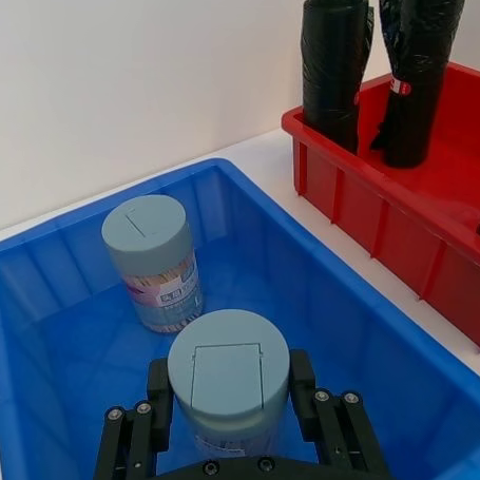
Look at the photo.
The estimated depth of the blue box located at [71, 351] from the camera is 27 cm.
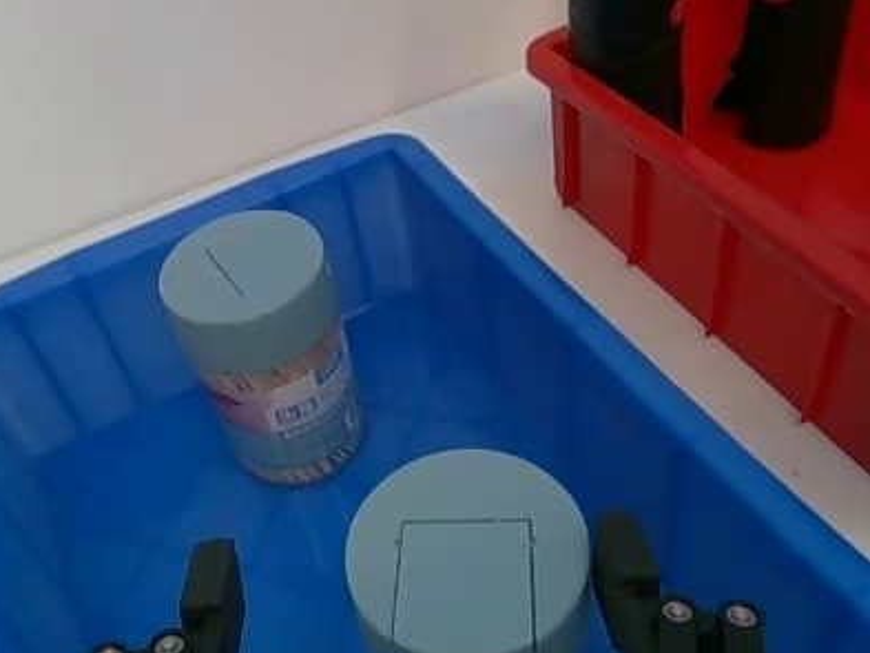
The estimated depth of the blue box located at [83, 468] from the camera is 31 cm.
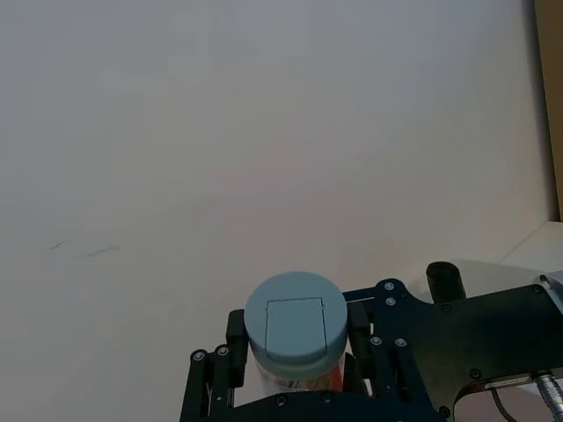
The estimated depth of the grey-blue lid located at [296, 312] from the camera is 18 cm.
